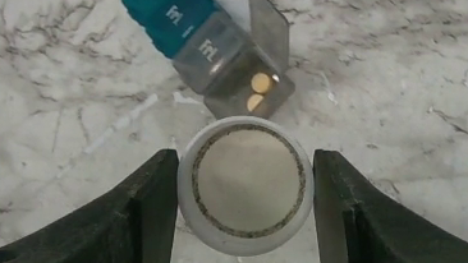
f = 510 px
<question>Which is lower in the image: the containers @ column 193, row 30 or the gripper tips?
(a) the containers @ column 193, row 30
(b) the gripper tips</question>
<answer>b</answer>
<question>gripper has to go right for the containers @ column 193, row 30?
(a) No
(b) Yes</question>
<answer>a</answer>
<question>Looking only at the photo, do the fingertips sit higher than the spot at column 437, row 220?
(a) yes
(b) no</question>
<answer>a</answer>
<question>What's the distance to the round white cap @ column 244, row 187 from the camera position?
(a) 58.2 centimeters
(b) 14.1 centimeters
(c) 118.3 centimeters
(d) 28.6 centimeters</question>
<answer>b</answer>
